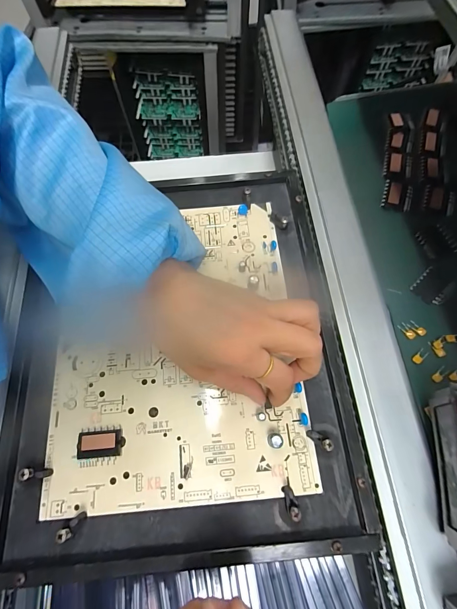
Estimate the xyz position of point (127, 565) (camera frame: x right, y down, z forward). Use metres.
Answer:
(-0.067, 0.174, 0.217)

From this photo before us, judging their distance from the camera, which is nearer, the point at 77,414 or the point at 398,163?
the point at 77,414

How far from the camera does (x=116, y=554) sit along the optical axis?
0.226 metres

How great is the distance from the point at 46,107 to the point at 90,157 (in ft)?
0.142

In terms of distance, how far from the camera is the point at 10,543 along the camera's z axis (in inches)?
8.99

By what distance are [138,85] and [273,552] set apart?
2.434ft

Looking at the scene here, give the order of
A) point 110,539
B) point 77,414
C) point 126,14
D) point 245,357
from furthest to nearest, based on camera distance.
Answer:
point 126,14 → point 77,414 → point 110,539 → point 245,357

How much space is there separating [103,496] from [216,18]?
2.178 feet

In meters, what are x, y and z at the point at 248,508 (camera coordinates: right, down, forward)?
(0.014, 0.148, 0.236)

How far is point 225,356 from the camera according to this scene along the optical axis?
0.199m

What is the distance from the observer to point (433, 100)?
350 mm

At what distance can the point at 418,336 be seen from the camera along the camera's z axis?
0.277 m

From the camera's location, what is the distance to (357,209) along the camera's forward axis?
321 millimetres

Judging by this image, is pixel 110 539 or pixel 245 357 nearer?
pixel 245 357

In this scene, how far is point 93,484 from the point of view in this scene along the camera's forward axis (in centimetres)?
24.1

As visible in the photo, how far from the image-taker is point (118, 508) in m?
0.236

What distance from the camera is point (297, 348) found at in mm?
212

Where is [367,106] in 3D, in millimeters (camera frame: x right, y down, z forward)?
(162, -231, 362)

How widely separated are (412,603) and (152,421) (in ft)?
0.692

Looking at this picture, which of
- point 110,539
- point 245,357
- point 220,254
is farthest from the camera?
point 220,254

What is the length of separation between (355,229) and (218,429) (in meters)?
0.226

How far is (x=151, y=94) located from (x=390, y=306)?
0.618 m
